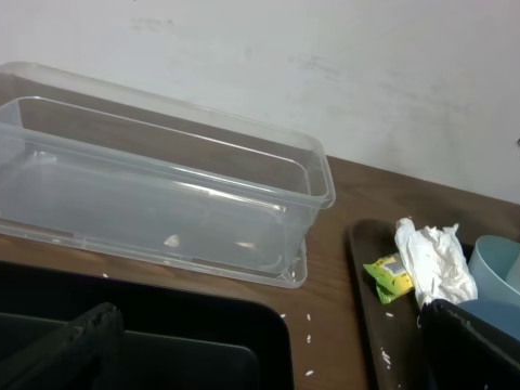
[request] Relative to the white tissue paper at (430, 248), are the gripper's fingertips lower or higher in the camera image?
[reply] lower
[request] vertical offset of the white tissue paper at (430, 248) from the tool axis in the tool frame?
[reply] 139 millimeters down
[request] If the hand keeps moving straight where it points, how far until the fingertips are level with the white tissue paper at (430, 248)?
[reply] 235 millimeters
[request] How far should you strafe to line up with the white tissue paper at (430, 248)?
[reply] 168 millimeters to the right
